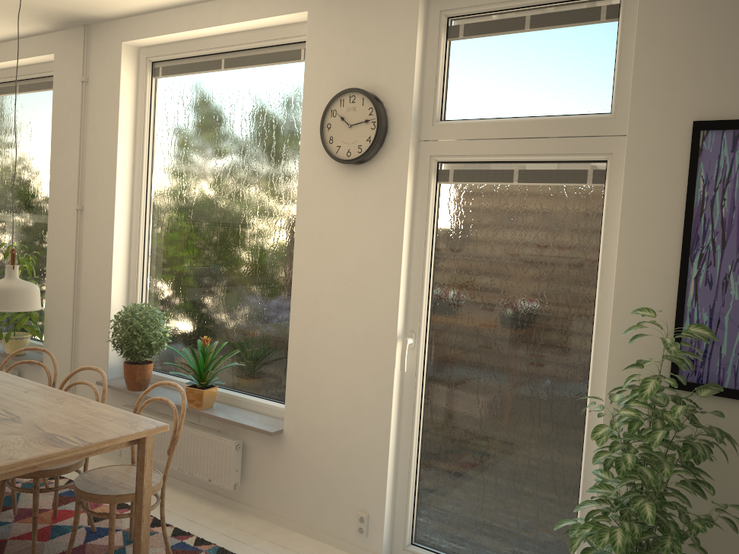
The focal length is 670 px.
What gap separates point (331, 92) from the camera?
11.3ft

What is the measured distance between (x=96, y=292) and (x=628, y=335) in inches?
135

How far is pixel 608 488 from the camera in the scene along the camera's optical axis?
7.49ft

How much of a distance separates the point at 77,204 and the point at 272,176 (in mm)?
1623

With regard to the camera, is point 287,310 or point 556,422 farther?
point 287,310

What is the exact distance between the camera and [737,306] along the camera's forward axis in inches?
95.2

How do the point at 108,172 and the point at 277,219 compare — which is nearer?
the point at 277,219

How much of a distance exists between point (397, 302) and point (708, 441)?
1.45 m

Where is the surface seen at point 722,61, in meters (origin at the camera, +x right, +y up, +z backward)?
(1.28, 0.78, -2.45)

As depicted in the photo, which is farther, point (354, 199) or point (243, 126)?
point (243, 126)

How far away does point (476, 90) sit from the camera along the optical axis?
311 cm

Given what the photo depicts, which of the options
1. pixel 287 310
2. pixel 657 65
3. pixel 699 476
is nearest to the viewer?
pixel 699 476

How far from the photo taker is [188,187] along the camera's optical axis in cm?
429

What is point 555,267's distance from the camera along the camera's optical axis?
2.92 meters

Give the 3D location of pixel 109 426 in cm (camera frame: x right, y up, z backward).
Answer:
(-106, -61, -275)

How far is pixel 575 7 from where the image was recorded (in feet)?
9.35

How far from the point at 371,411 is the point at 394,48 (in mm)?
1764

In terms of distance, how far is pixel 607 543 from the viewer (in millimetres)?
2189

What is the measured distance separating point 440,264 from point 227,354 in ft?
4.71

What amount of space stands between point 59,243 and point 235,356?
1718 millimetres

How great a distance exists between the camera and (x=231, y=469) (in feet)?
12.2

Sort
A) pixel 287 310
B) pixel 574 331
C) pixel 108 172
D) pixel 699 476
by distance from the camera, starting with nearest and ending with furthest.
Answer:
1. pixel 699 476
2. pixel 574 331
3. pixel 287 310
4. pixel 108 172

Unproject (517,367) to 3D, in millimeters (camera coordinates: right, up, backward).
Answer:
(662, -405, -3027)
